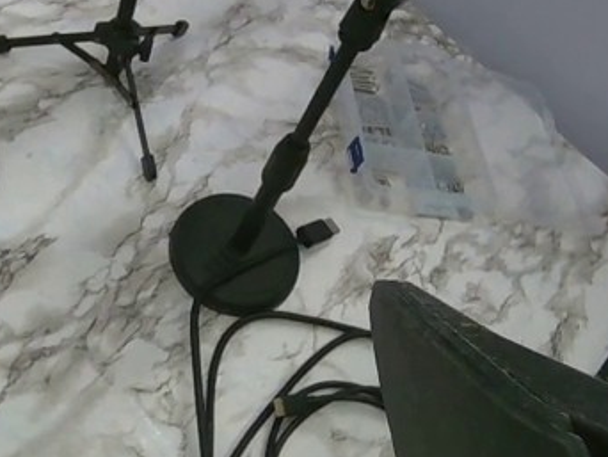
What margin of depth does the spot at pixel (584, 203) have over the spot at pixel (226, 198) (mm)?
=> 195 millimetres
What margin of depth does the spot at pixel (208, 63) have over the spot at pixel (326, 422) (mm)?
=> 157 millimetres
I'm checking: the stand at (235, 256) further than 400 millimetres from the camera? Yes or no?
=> yes
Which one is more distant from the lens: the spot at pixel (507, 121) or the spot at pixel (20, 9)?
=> the spot at pixel (507, 121)
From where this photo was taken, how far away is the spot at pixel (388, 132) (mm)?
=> 712 millimetres
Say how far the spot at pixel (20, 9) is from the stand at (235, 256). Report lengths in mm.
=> 326 millimetres
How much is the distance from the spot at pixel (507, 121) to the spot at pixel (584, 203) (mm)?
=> 119 millimetres
